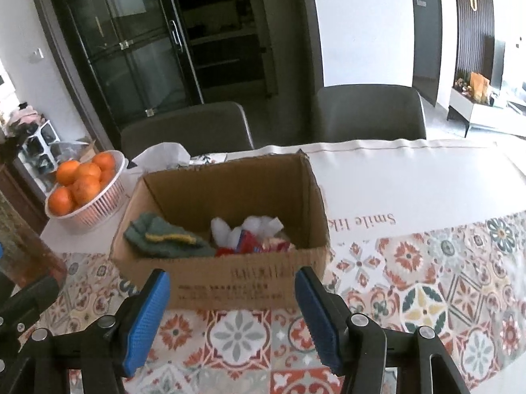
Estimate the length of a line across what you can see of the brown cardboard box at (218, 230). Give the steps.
Physical span ≈ 19.5 cm
Edges: (214, 164), (223, 308)
Apparent span = √((223 − 214)² + (308 − 164)²) = 144 px
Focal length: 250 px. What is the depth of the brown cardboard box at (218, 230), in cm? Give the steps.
Distance from the camera = focal length × physical span / apparent span = 250 × 19.5 / 144 = 33.9 cm
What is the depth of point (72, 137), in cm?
151.6
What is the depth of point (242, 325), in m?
0.314
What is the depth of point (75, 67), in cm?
121.6
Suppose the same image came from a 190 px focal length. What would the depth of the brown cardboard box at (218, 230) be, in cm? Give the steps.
Distance from the camera = focal length × physical span / apparent span = 190 × 19.5 / 144 = 25.7 cm
